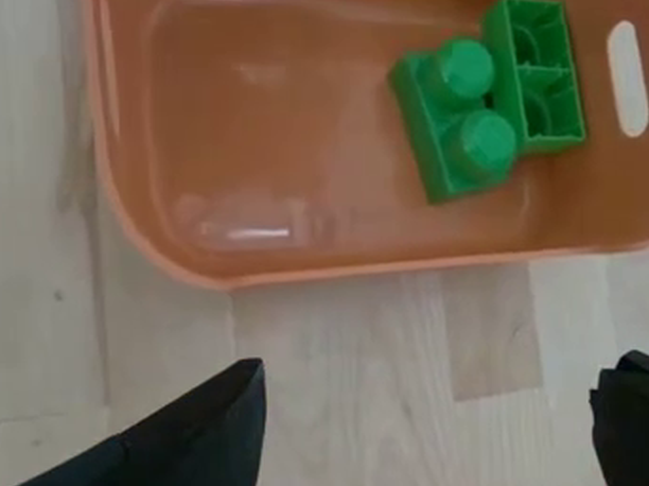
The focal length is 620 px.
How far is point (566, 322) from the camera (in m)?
0.29
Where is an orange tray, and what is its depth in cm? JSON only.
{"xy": [254, 27], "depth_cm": 25.5}
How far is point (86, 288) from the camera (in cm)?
22.3
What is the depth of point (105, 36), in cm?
18.0
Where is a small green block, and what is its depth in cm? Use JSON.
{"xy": [464, 138], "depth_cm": 24.3}
